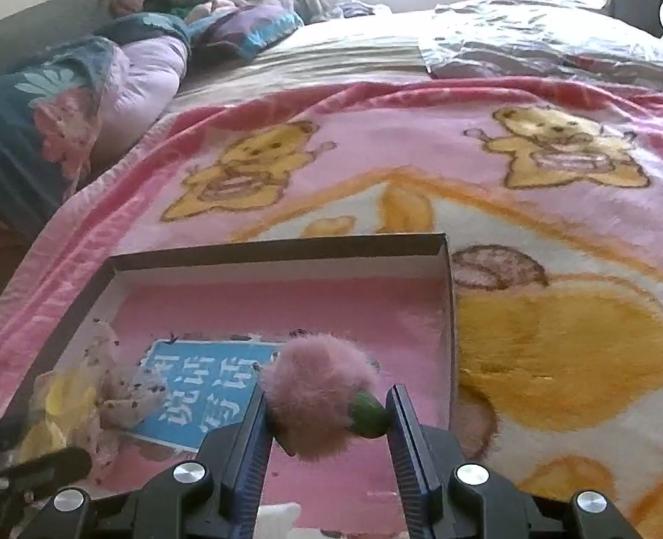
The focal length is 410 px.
Give a pixel on the box, and its distance along the optical axis in centimeters. Answer in JSON. -> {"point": [450, 311], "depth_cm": 22}
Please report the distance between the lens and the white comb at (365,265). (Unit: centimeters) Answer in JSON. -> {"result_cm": null}
